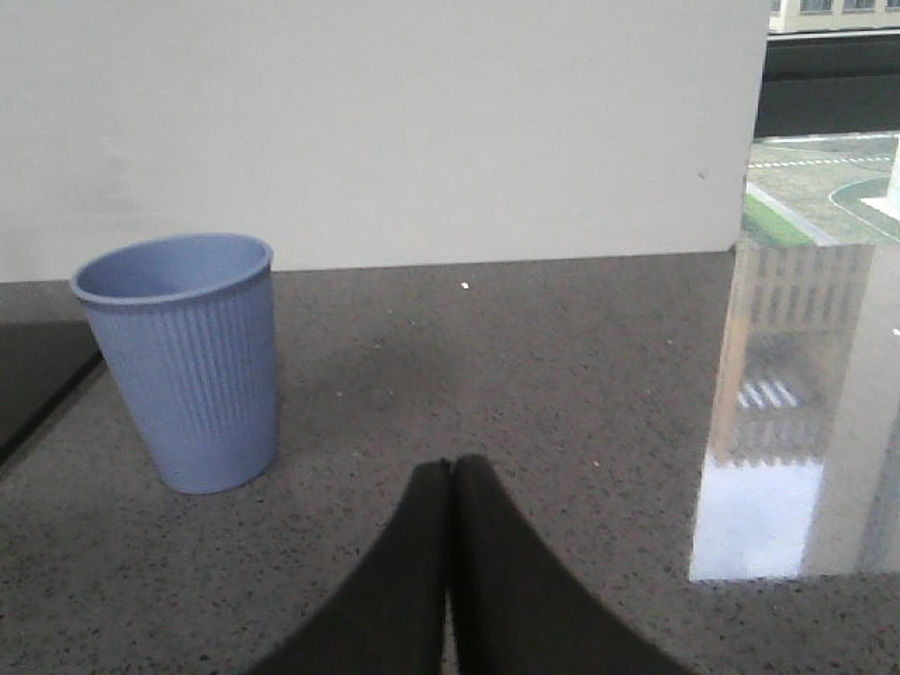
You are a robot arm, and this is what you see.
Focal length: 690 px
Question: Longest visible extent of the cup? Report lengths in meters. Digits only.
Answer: 0.122

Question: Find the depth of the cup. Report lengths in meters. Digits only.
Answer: 0.268

